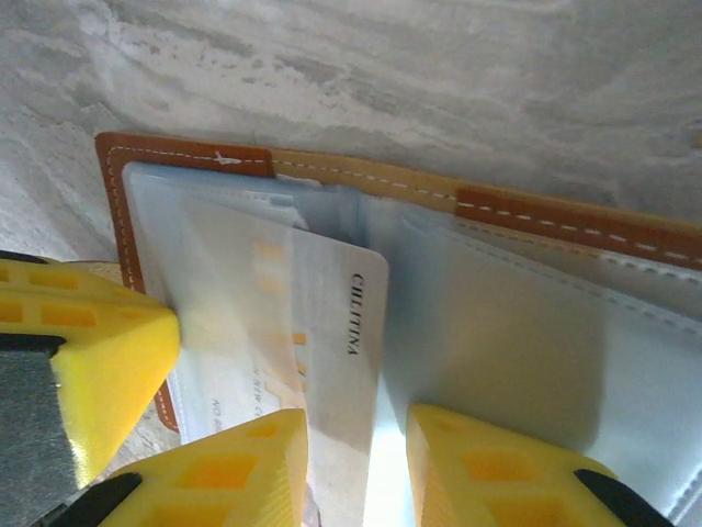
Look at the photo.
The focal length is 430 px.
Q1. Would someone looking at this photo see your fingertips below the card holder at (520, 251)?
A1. Yes.

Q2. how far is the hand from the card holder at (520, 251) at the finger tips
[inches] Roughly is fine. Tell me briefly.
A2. The distance from the fingertips to the card holder at (520, 251) is 2 inches.

